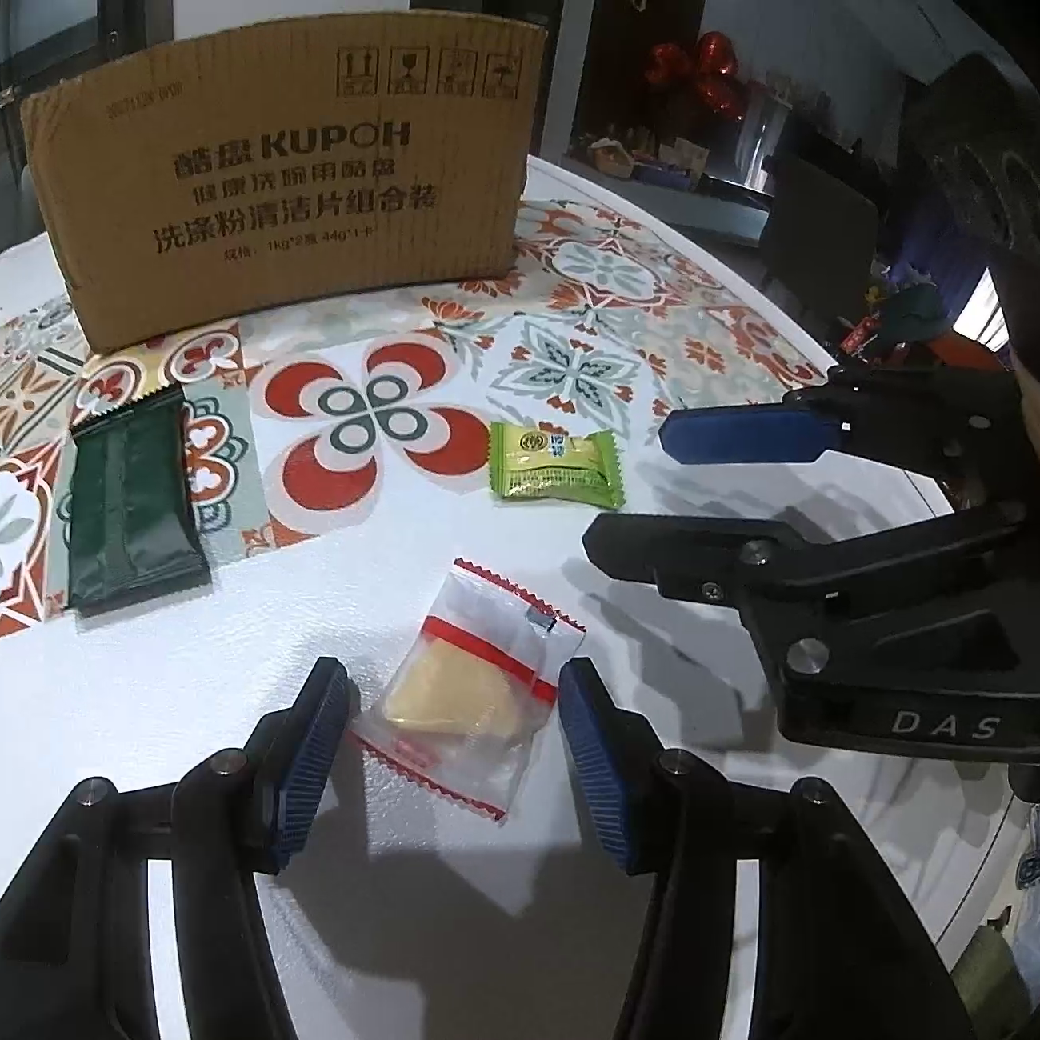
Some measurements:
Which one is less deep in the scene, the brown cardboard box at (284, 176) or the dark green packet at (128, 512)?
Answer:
The nearer one is the dark green packet.
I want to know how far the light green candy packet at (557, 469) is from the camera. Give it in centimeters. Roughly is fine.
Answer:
Depth: 16 cm.
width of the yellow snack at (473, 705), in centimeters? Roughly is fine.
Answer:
I'd estimate 4 cm.
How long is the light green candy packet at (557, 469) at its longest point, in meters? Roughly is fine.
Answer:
I'd guess 0.05 m.
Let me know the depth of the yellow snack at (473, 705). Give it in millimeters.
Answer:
That's 118 mm.
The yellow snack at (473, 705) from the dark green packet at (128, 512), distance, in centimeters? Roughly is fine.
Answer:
I'd say 13 cm.
